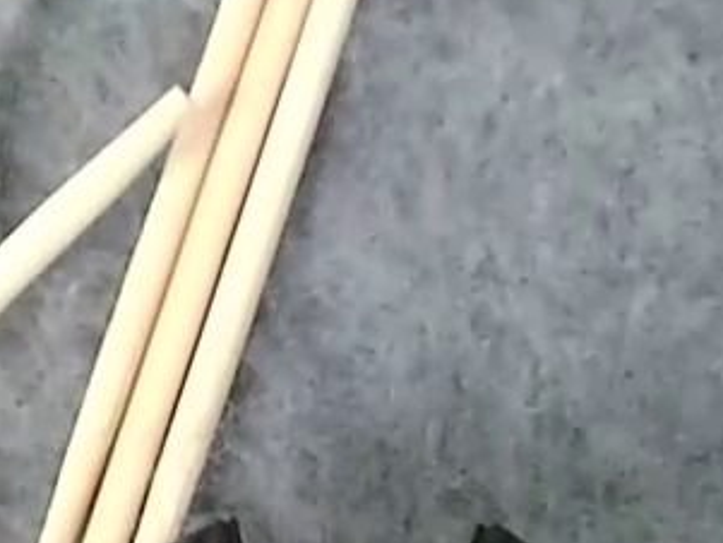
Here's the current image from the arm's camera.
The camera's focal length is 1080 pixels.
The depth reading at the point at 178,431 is 134 millimetres.
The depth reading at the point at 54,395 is 141 millimetres.
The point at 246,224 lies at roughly 138 millimetres from the camera.
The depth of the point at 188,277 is 138 millimetres.
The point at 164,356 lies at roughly 137 millimetres from the camera.
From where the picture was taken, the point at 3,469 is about 139 millimetres away.
